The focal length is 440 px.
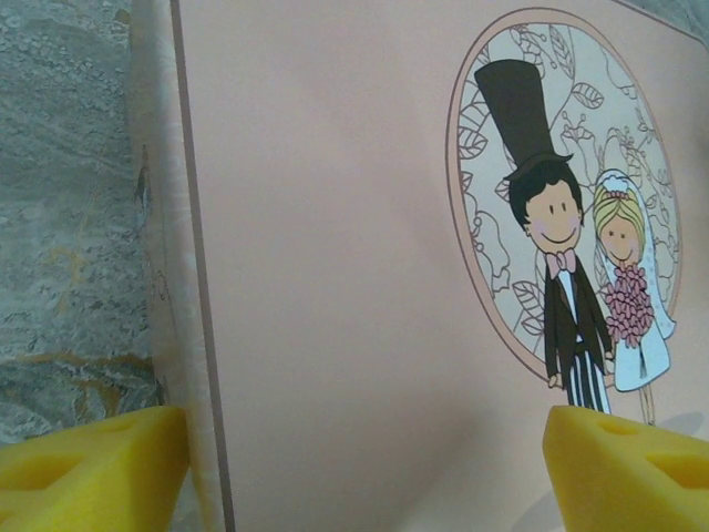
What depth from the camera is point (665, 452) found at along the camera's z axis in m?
0.069

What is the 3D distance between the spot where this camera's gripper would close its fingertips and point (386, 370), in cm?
1.3

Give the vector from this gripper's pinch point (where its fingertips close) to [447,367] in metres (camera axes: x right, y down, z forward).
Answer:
(0.019, -0.012, 0.008)

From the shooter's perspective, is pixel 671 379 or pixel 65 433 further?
pixel 671 379

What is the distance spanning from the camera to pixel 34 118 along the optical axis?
13.2 cm

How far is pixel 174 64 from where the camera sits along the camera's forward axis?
0.261 feet

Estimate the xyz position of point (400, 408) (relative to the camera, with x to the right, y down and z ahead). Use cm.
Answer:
(0.9, 3.0, 9.3)

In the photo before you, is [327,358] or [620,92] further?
[620,92]

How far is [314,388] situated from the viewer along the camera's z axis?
0.084 metres

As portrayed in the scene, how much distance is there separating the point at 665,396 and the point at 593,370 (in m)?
0.039

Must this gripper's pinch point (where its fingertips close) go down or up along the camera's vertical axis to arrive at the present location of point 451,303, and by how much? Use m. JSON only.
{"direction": "up", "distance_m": 0.026}

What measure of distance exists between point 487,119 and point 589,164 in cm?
4.5

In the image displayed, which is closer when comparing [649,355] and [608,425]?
[608,425]

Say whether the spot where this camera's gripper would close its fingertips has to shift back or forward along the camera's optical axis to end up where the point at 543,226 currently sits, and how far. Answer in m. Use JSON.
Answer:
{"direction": "forward", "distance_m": 0.031}

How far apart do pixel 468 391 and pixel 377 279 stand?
0.036 meters

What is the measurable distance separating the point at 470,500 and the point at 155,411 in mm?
71

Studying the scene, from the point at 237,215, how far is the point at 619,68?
149mm

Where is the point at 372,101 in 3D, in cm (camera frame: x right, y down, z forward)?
(0.3, -3.8, 10.0)

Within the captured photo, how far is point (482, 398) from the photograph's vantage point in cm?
10.4

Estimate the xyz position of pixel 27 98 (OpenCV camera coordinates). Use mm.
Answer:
(-102, -52, 132)

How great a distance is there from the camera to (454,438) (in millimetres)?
99

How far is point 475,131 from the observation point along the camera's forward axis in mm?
114

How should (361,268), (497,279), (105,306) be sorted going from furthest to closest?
(105,306) → (497,279) → (361,268)

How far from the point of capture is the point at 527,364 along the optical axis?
0.114 metres

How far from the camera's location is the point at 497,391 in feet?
0.352

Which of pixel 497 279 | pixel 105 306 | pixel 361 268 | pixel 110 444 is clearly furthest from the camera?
pixel 105 306

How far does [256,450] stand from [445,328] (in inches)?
1.96
